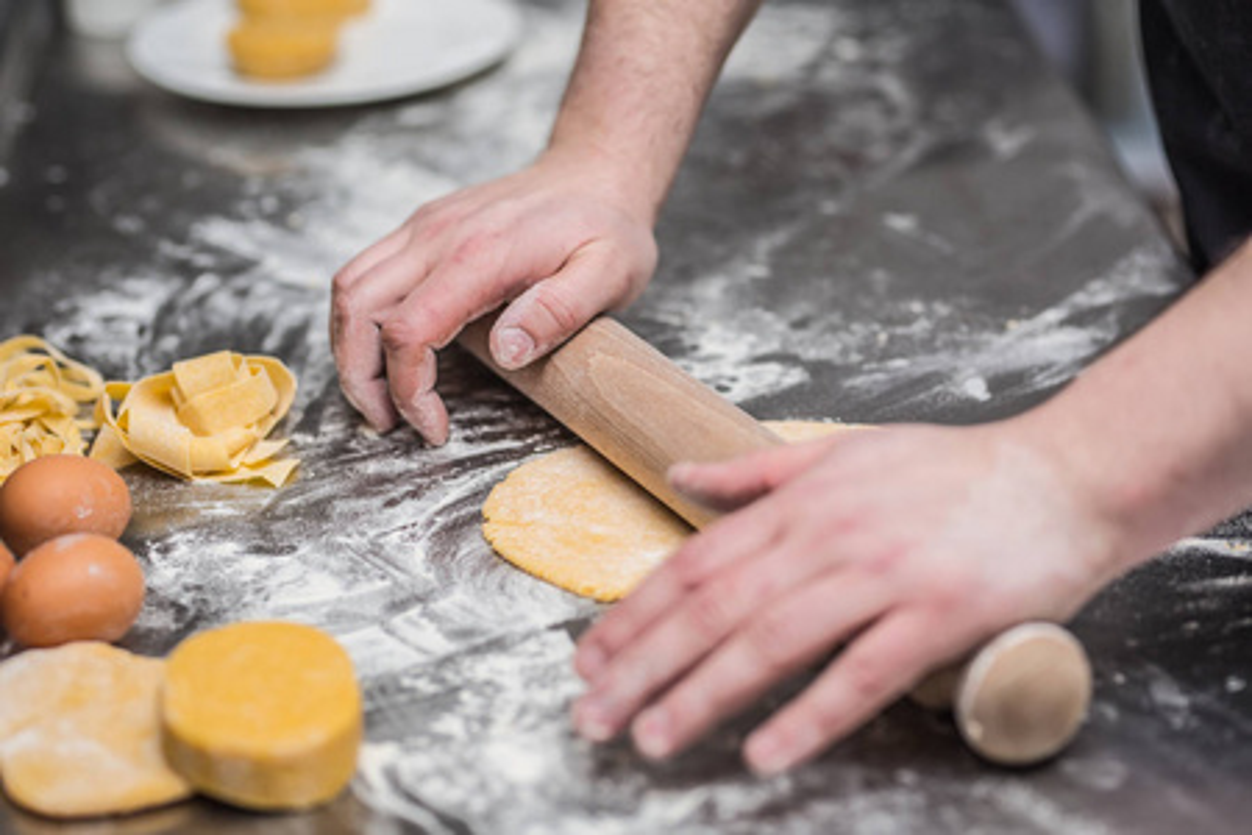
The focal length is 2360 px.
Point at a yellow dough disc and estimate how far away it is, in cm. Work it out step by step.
Position in the image: (591, 519)
Endpoints: (488, 541), (849, 427)
Span in pixels = √((849 − 488)² + (541 − 427)²) = 379 px
Real span ≈ 12.9 cm
Depth = focal length × real span / span in pixels = 2360 × 12.9 / 379 = 80.3 cm
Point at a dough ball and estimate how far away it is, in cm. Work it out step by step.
Position in the image: (262, 716)
Endpoints: (165, 680), (357, 747)
Span in pixels = √((357 − 165)² + (747 − 680)²) = 203 px
Real span ≈ 5.9 cm
Depth = focal length × real span / span in pixels = 2360 × 5.9 / 203 = 68.6 cm
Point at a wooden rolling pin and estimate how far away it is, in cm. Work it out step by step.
Position in the image: (710, 427)
Endpoints: (477, 321), (1072, 733)
Span in pixels = √((1072 − 477)² + (733 − 321)²) = 724 px
Real span ≈ 24.1 cm
Depth = focal length × real span / span in pixels = 2360 × 24.1 / 724 = 78.6 cm
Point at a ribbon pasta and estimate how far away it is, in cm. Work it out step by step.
Position in the image: (201, 421)
Endpoints: (101, 427), (287, 410)
Span in pixels = √((287 − 101)² + (427 − 410)²) = 187 px
Real span ≈ 6.8 cm
Depth = focal length × real span / span in pixels = 2360 × 6.8 / 187 = 85.8 cm
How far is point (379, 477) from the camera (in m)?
0.838
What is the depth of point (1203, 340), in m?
0.689
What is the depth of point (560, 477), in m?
0.829
